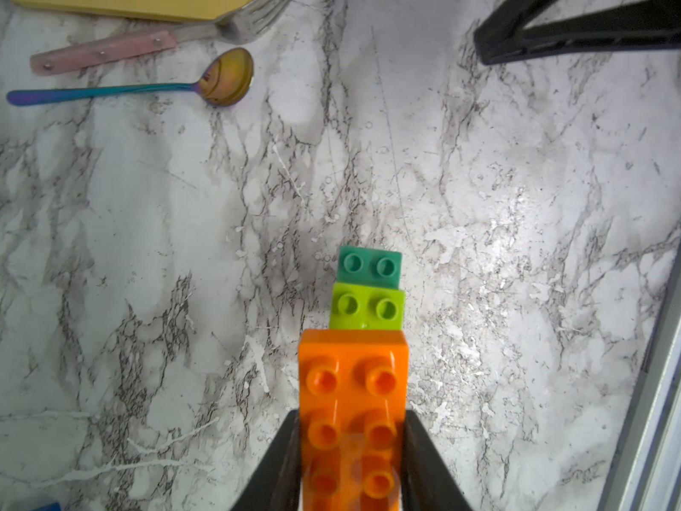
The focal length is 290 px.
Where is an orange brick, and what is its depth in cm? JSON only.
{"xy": [353, 365], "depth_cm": 7.3}
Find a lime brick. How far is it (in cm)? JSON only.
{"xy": [364, 306], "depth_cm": 10.5}
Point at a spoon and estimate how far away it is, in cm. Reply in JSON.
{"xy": [222, 86], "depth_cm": 21.0}
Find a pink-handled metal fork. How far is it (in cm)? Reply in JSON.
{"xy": [236, 27], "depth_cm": 22.5}
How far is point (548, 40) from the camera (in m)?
0.106
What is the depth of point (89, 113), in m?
0.225
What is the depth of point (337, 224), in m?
0.230
